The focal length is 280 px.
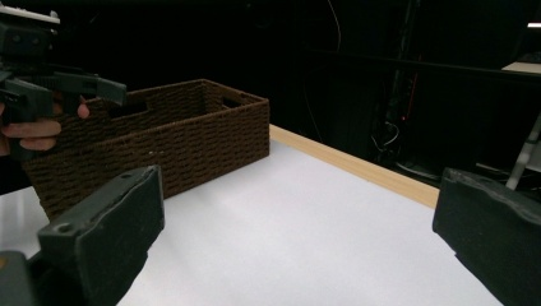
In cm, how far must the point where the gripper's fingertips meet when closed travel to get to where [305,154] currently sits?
48.2

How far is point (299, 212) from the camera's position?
42.6 cm

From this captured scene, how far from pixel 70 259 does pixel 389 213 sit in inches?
16.95

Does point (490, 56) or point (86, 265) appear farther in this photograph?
point (490, 56)

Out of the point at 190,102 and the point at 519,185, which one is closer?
the point at 190,102

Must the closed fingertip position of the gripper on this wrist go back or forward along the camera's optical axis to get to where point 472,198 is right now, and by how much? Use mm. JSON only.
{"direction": "back", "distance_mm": 38}

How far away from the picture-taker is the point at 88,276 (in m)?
0.058

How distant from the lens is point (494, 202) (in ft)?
0.223

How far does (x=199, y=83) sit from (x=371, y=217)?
51.5 cm

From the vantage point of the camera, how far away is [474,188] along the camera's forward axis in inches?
2.89

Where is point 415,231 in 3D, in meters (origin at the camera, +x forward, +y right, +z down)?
(0.383, 0.201, 0.109)

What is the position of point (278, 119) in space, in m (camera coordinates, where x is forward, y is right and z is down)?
(1.321, 0.042, -0.159)

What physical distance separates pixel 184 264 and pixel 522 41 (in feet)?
4.841

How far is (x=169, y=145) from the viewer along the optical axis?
16.96 inches

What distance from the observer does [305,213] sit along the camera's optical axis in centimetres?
42.4

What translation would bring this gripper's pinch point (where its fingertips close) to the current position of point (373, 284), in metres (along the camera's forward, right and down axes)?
(0.198, 0.107, 0.142)

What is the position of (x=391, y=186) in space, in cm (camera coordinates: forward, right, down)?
(51.6, 22.6, 6.4)

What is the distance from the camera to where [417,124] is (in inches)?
62.76

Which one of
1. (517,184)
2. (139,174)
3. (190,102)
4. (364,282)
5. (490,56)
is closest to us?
(139,174)

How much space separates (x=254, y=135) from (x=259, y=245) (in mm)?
234

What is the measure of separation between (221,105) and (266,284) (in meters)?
0.453

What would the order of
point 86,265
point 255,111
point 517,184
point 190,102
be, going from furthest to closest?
1. point 517,184
2. point 190,102
3. point 255,111
4. point 86,265

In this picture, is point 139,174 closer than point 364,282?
Yes

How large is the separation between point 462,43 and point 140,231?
60.89 inches

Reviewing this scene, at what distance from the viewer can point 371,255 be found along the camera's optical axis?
1.140 ft

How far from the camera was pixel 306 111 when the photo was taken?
1.483 meters

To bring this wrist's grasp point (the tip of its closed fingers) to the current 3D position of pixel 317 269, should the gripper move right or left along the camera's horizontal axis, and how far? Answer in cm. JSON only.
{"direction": "right", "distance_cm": 4.8}
